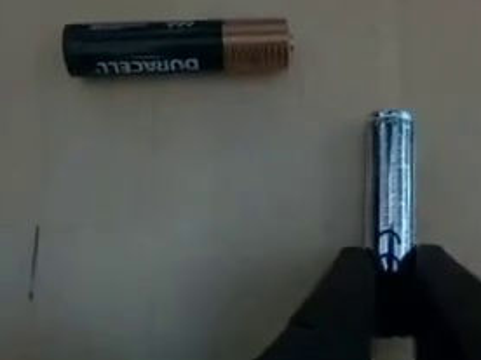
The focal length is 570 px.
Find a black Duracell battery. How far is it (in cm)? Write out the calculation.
Location: (176, 49)
Endpoints: (63, 51), (291, 46)
Apparent size = sqrt((291 - 63)^2 + (51 - 46)^2) = 228 px
Actual size ≈ 4.3 cm
Distance = focal length * actual size / apparent size = 570 * 4.3 / 228 = 10.8 cm
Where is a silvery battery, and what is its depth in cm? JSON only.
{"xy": [391, 188], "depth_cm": 10.9}
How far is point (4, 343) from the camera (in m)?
0.10
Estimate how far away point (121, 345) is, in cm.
10.2
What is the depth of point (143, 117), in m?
0.11
